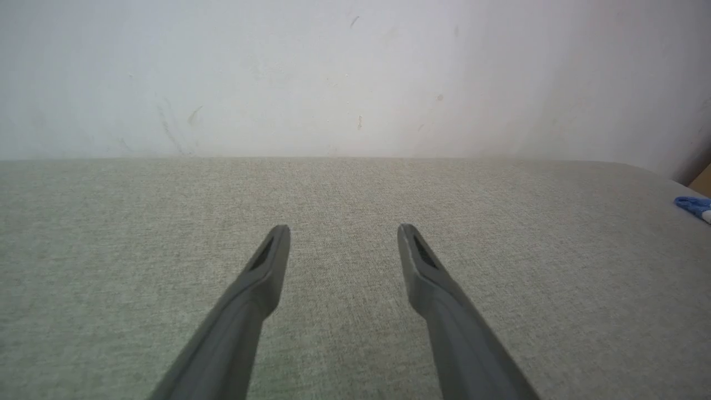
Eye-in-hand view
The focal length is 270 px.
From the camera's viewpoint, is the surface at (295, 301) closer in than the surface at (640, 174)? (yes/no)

Yes

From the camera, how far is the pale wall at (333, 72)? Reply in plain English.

From the viewpoint of this photo, the pale wall at (333, 72) is 38.0 centimeters away.

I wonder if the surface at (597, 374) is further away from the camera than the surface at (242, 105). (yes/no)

No

